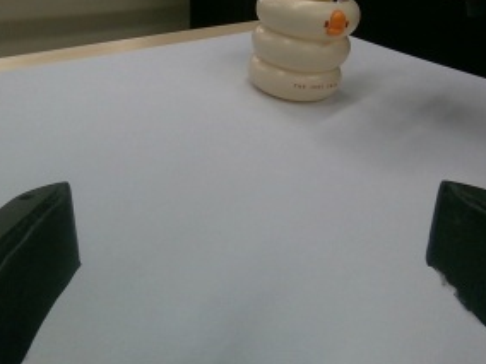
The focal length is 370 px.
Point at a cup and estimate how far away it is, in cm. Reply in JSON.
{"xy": [300, 41], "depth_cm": 35.0}
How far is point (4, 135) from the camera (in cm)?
28.5
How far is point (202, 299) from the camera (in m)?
0.18
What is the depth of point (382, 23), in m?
0.98
